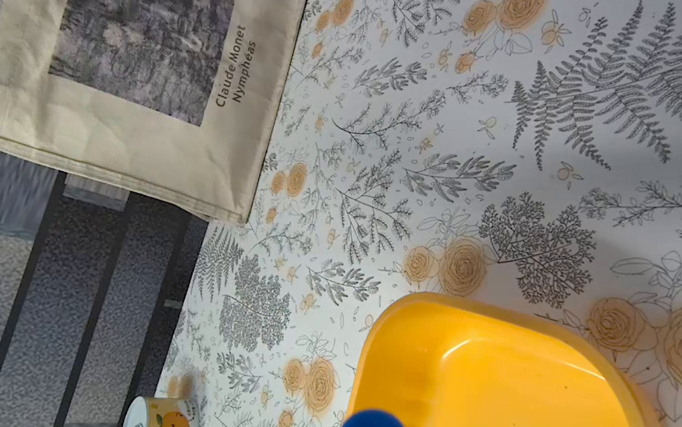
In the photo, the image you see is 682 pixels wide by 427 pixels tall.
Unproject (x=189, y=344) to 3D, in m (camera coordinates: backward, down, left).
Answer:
(-0.625, 0.166, 0.204)

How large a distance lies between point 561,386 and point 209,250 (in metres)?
0.51

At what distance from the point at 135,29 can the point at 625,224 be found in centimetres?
53.7

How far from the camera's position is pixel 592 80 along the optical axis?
0.28 metres

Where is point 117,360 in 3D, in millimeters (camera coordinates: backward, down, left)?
(-701, 208, 335)

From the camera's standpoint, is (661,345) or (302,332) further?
(302,332)

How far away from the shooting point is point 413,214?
1.212ft

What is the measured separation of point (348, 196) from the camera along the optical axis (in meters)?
0.44

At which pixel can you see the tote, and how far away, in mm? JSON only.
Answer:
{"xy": [134, 48], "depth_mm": 540}

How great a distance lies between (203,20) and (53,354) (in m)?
0.47

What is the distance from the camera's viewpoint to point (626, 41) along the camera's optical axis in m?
0.27

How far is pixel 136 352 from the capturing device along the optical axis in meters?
0.72

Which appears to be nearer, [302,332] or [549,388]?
[549,388]

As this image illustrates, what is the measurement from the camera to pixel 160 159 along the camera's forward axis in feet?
1.86

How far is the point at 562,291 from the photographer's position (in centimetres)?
26.2

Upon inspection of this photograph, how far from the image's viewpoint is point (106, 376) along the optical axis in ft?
2.28

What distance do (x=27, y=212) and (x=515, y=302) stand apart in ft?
2.04

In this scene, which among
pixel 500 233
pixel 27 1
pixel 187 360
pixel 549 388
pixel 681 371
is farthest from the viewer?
pixel 187 360
